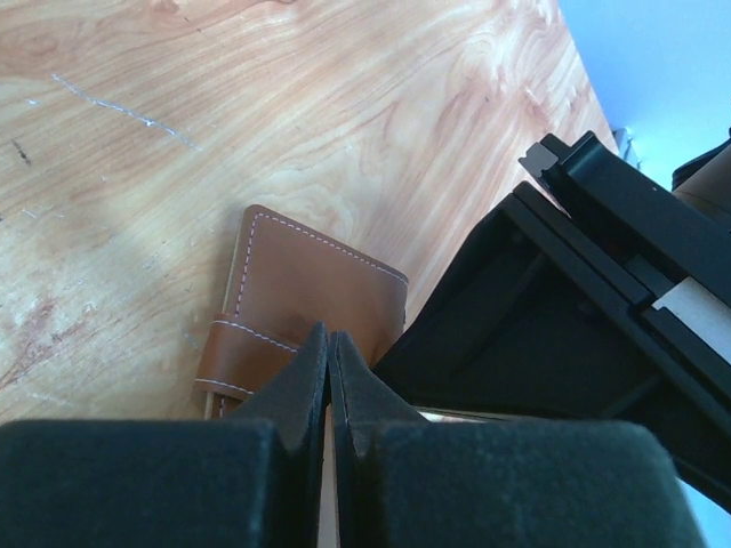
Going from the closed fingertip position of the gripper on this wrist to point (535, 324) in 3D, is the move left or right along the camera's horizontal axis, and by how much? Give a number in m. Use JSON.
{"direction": "right", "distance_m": 0.057}

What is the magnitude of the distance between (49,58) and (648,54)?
1.831 ft

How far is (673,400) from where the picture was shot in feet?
0.366

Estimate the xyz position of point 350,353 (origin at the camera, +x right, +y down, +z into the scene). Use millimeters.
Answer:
(-4, 20, 124)

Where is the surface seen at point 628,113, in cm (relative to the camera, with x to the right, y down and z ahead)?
(29.0, -17.7, 56.2)

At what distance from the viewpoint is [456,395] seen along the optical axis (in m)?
0.151

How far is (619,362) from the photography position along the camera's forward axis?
0.403 feet

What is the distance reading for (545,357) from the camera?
13.5cm

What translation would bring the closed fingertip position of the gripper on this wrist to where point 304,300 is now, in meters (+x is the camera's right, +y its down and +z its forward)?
(-0.011, -0.011, 0.019)

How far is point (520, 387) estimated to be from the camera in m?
0.138

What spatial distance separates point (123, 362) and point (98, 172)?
0.171 ft

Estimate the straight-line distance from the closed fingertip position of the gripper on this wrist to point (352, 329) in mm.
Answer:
33

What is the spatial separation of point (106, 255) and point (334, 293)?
77 millimetres

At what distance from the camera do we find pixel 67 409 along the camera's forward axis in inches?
4.53

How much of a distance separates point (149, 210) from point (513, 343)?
0.112m

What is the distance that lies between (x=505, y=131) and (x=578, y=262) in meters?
0.228

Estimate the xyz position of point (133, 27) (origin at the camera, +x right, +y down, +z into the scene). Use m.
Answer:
(-0.071, -0.075, 0.146)

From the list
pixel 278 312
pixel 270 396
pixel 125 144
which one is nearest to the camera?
pixel 270 396

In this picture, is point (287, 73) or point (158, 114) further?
point (287, 73)

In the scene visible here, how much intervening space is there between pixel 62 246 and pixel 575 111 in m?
0.436

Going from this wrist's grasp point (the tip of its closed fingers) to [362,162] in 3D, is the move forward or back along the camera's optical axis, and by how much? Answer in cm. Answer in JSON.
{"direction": "forward", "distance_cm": 6.6}

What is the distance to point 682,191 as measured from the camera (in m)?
0.125

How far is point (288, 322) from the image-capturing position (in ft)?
0.529

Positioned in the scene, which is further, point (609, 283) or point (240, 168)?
point (240, 168)

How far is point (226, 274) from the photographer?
15.5 cm

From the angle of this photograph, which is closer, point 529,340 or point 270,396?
point 270,396

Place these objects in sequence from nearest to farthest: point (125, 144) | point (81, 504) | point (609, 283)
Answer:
point (81, 504) < point (609, 283) < point (125, 144)
